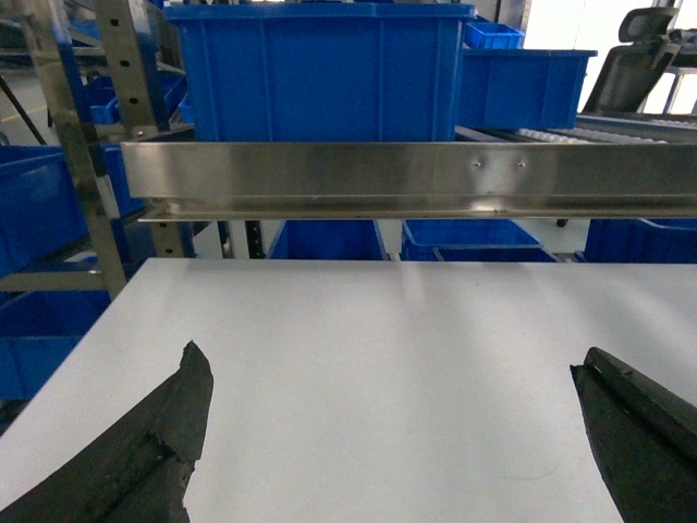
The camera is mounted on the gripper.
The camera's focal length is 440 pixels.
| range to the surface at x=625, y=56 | 70.0 in |
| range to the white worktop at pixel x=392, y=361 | 18.4 in |
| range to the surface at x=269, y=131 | 21.0 in |
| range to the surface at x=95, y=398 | 16.5 in |
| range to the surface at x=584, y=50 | 36.8 in |
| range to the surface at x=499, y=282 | 23.7 in |
